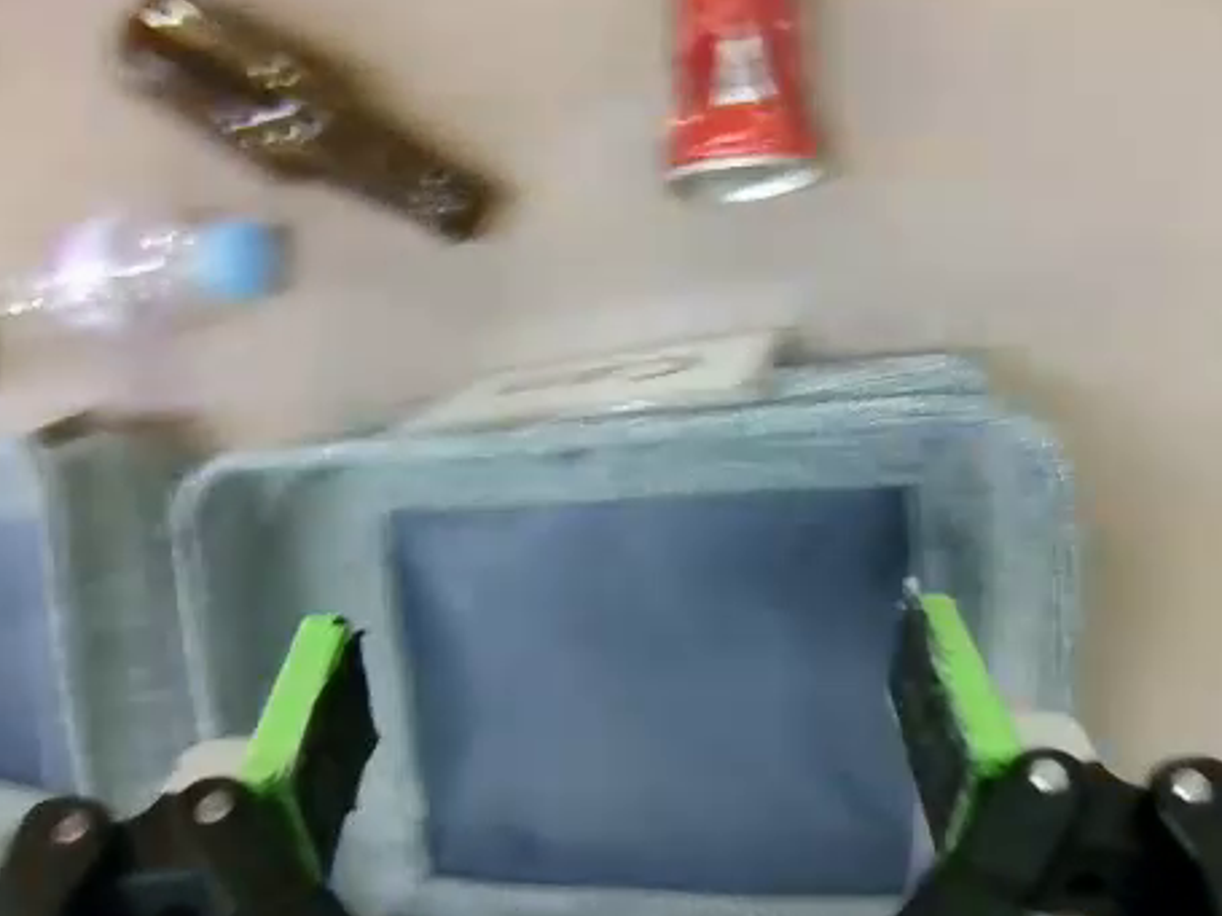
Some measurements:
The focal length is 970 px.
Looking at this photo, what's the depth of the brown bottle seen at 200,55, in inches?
14in

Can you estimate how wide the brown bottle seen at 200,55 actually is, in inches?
2in

